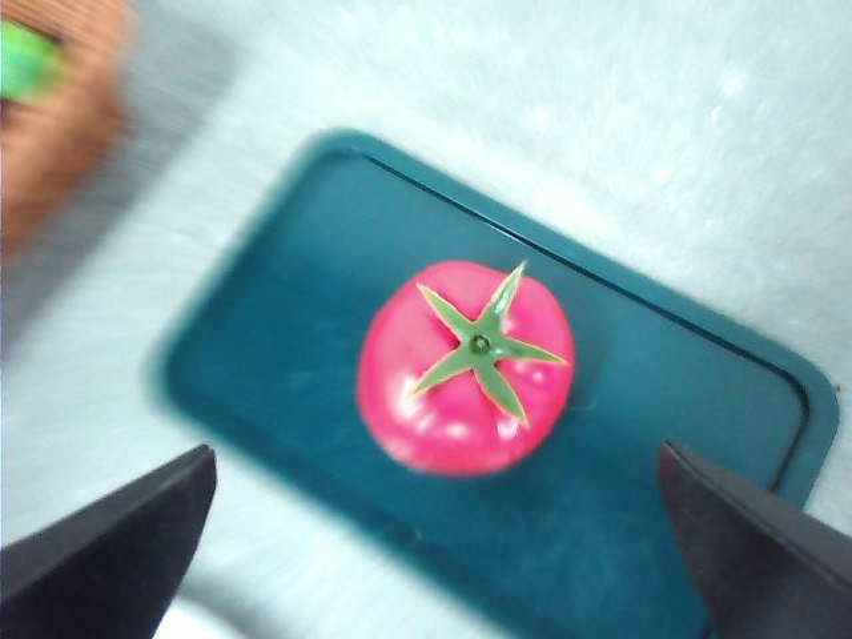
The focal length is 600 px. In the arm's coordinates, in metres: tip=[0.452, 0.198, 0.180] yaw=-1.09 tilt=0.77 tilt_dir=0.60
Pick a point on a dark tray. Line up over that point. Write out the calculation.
Dark tray: pixel (294, 334)
Going straight down, the gripper lands at: (472, 516)
Offset right in the image: about -0.081 m
Offset up in the image: about 0.078 m
Image right, in the arm's axes = (cos(yaw), sin(yaw)) = (cos(-1.09), sin(-1.09)) = (0.462, -0.887)
Image up, in the arm's axes = (-sin(yaw), cos(yaw)) = (0.887, 0.462)
Move = offset right * image right + offset up * image up = -0.081 * (0.462, -0.887) + 0.078 * (0.887, 0.462) = (0.032, 0.108) m
New position = tip + move = (0.452, 0.198) + (0.032, 0.108) = (0.484, 0.306) m
Distance to move = sqrt(0.032^2 + 0.108^2) = 0.113 m
Already lined up (within 0.02 m)? 0.113 >= 0.02, so no
